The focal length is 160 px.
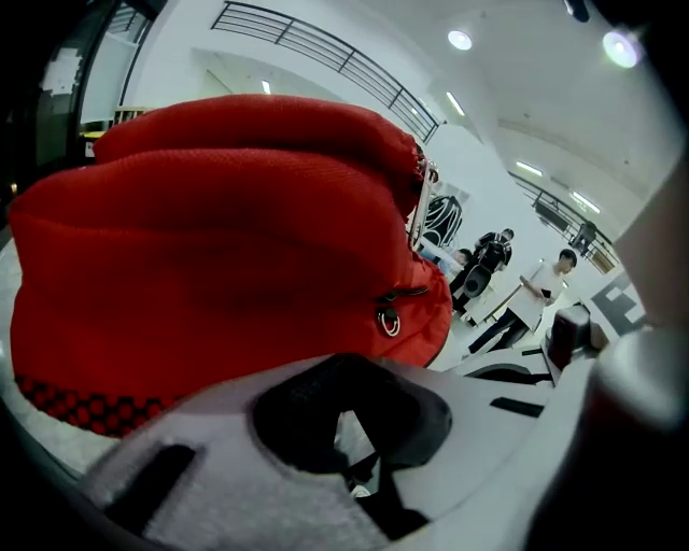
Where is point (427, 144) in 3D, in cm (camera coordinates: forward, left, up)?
(345.7, -226.5, 355.3)

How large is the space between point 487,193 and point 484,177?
0.385m

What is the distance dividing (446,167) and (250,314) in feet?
15.069

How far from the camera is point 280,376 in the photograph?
2.94 inches

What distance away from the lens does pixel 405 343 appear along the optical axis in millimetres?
145

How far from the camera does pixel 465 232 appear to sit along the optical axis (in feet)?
9.100

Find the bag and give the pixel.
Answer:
(227,238)

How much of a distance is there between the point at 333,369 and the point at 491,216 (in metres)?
3.833

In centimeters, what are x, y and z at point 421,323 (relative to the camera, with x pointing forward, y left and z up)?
(18.2, -9.3, -6.0)

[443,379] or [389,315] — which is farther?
[389,315]

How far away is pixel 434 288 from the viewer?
248 millimetres

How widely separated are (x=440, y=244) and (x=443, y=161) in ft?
11.374

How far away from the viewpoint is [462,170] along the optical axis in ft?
9.065

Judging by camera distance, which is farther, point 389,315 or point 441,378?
point 389,315

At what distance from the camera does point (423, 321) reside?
186mm

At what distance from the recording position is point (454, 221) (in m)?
1.111

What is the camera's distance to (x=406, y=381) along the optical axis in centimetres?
6.5
